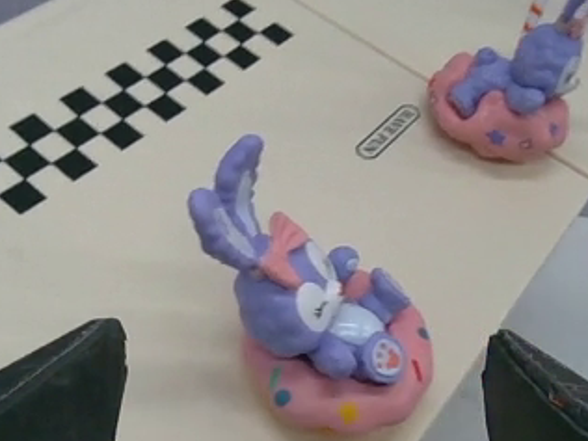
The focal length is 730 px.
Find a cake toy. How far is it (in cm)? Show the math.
Pixel: (335, 341)
Endpoints: (244, 353), (353, 249)
Size in the image = sqrt((353 - 244)**2 + (353 - 249)**2) = 151 px
Actual size ~ 4.5 cm
Depth = focal length * actual size / size in the image = 730 * 4.5 / 151 = 21.8 cm
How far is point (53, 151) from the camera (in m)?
0.266
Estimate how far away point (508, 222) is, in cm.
28.5
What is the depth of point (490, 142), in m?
0.287
